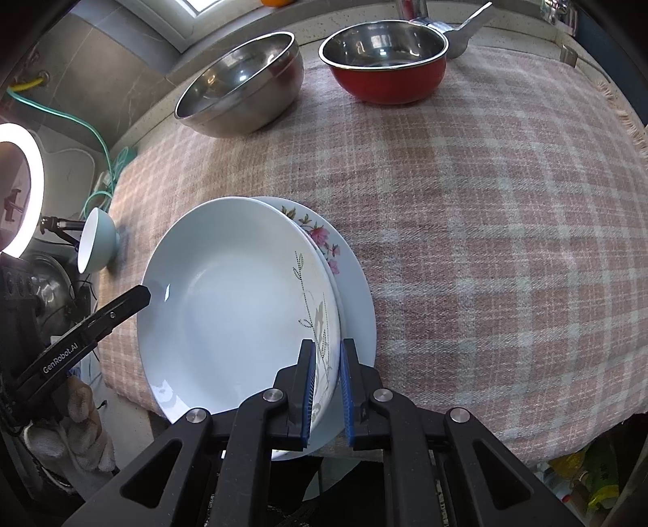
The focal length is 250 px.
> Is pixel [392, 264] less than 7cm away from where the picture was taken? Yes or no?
No
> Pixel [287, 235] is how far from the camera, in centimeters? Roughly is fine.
14cm from the camera.
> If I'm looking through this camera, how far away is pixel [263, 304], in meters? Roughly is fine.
Around 0.16m.
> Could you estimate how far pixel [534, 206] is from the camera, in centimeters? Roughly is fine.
Around 14cm.
